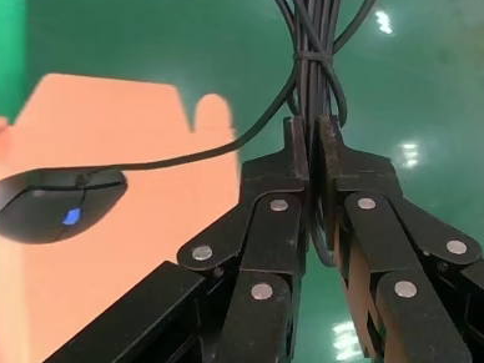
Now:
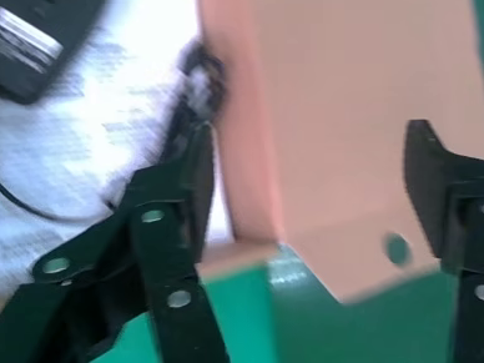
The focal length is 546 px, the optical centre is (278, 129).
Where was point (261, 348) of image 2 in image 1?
out of view
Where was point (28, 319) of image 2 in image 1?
on the gripper
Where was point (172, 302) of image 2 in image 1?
on the gripper
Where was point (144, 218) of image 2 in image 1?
on the gripper
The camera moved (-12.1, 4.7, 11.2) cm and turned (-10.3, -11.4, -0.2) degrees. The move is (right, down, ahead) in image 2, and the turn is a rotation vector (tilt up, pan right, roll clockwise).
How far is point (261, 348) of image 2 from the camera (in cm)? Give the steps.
In image 1: out of view, so can't triangulate
Depth by eye ~ 35.7 cm
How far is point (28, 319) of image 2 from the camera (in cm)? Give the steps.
In image 1: it moves with the camera, so can't triangulate
Depth by eye ~ 8.8 cm
